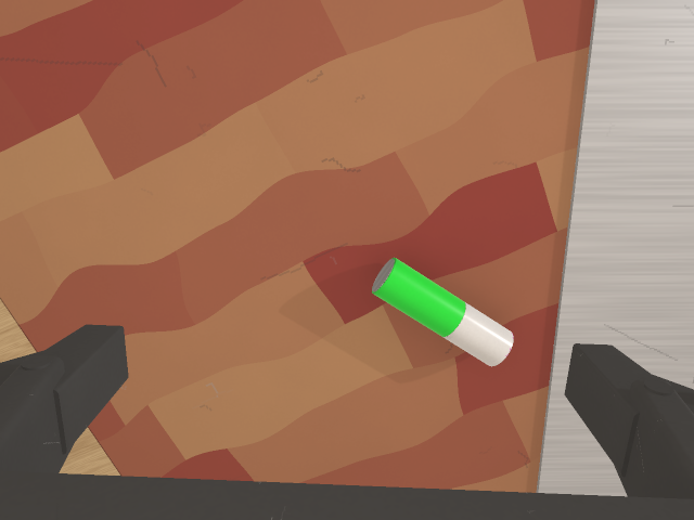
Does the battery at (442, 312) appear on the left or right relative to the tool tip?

Right

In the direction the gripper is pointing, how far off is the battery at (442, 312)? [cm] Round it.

6cm

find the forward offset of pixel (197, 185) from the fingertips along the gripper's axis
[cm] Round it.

7cm

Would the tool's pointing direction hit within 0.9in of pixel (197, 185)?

Nope

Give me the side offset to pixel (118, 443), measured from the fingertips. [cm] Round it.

9cm left

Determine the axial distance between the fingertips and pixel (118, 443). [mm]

66mm

